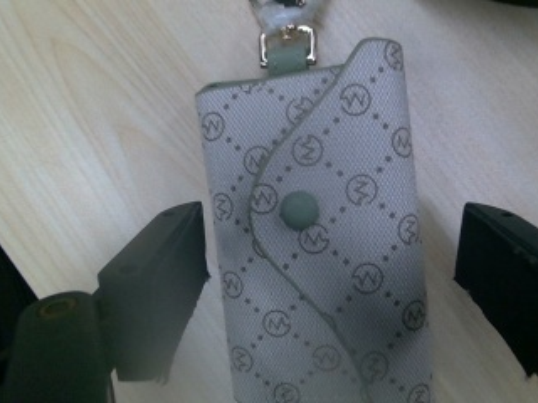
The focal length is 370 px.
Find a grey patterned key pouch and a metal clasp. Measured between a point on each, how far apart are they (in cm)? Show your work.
Grey patterned key pouch: at (308, 148), depth ≈ 9.9 cm
Metal clasp: at (290, 29), depth ≈ 11.5 cm
Gap in the image plane ≈ 4.0 cm
Depth gap = 11.5 − 9.9 = 1.6 cm
Straight-line distance = √(gap in the image plane² + depth gap²) = √(4.0² + 1.6²) = 4.3 cm
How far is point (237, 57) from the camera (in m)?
0.13
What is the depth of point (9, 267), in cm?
20.7
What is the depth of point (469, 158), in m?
0.12
